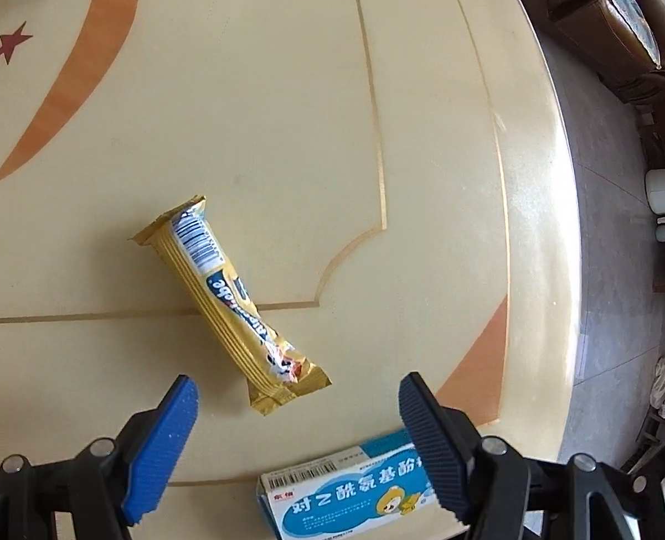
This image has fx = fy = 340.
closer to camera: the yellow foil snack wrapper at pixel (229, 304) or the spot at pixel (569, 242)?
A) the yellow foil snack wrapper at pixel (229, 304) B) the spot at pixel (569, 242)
A
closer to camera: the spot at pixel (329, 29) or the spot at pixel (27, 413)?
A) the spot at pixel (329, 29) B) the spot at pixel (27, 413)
B
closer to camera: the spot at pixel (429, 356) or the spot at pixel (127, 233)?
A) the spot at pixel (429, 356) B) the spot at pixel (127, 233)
B
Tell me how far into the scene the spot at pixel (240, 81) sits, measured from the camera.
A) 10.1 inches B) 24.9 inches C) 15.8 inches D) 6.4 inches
D
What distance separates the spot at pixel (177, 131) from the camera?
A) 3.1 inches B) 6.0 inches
B
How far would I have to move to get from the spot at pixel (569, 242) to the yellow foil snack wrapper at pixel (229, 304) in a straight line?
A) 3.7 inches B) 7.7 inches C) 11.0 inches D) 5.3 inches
C
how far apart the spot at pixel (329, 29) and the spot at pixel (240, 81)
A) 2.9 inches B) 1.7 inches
A
